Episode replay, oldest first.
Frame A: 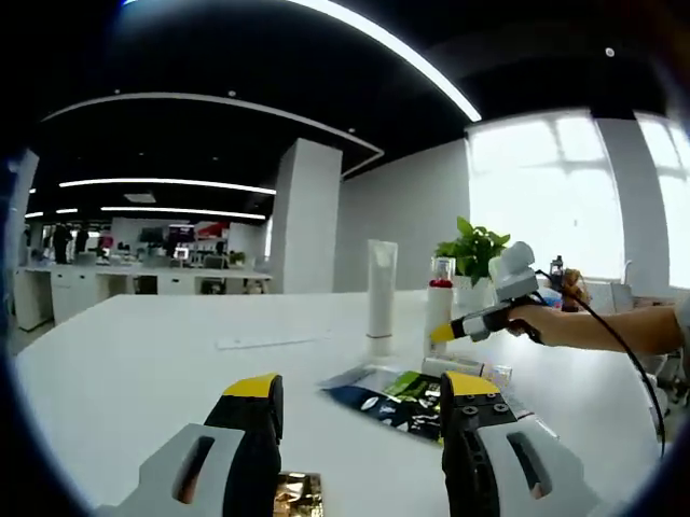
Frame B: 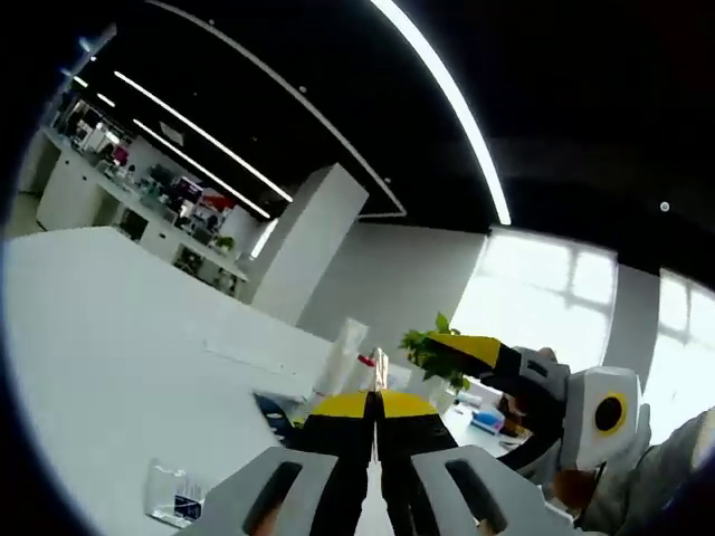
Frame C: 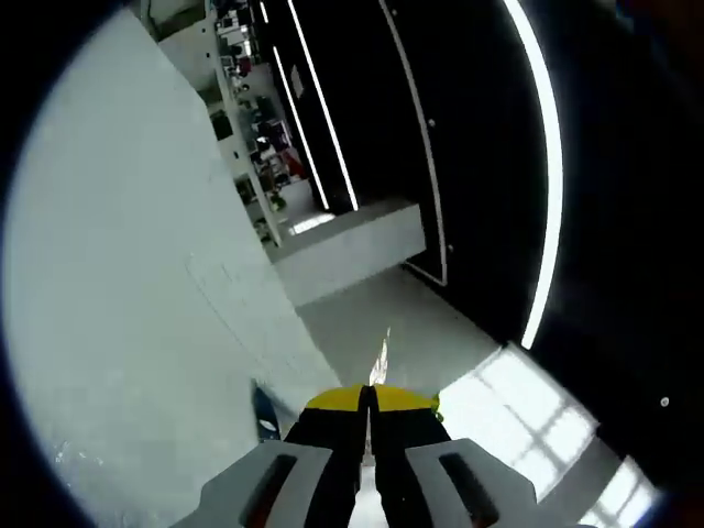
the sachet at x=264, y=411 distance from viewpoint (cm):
20.1
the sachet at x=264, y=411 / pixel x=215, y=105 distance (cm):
264.0
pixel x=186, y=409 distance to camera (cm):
9.8
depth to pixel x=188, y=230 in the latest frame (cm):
22.1
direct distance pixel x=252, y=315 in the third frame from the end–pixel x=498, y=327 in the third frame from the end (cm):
54.4
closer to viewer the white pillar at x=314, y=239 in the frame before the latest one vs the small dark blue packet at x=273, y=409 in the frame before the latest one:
small dark blue packet
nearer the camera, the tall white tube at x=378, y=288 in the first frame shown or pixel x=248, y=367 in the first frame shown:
pixel x=248, y=367 in the first frame shown
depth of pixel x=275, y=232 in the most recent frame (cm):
233.8
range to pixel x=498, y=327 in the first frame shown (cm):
27.0
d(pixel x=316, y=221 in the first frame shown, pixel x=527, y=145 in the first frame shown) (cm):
272.6
